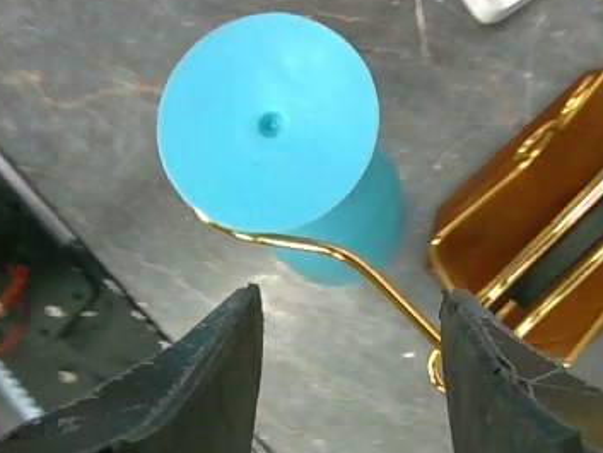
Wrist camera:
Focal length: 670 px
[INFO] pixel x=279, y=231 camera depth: 21.5 centimeters.
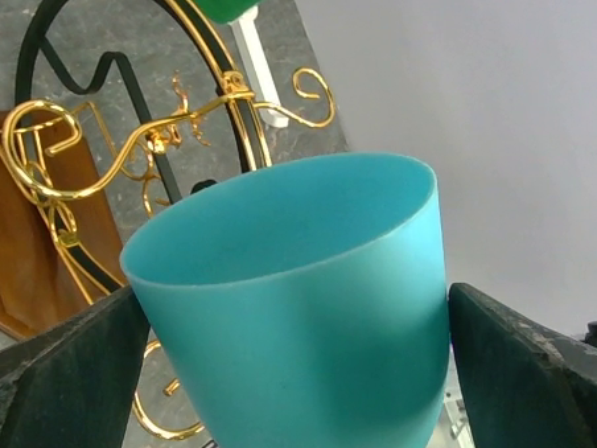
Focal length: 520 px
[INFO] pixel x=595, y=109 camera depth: 70.2 centimeters.
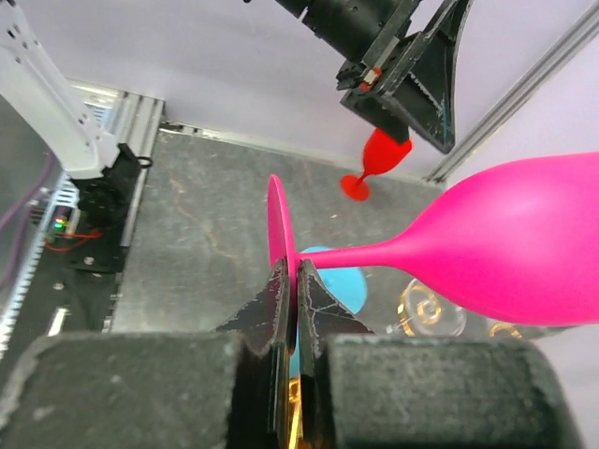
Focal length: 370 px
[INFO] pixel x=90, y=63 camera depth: 70.2 centimeters.
